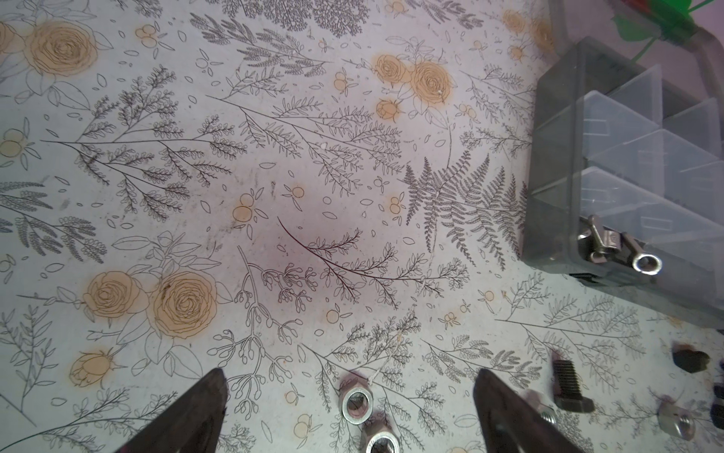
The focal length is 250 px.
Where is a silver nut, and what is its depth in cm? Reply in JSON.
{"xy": [355, 393], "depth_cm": 17.8}
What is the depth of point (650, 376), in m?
0.243
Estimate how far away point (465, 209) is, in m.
0.226
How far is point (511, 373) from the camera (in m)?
0.210
